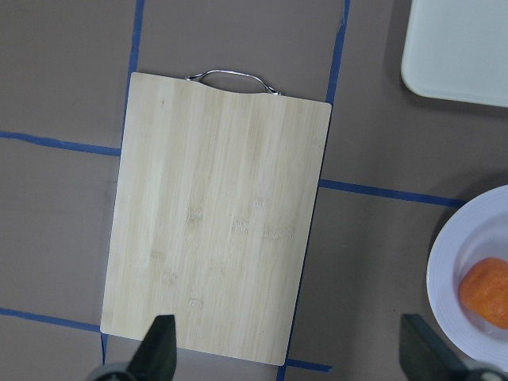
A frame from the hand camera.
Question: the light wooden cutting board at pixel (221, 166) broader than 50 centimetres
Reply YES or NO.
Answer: NO

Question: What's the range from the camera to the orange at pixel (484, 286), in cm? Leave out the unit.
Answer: 42.5

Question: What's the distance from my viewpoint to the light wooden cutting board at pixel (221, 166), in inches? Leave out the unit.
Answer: 17.7

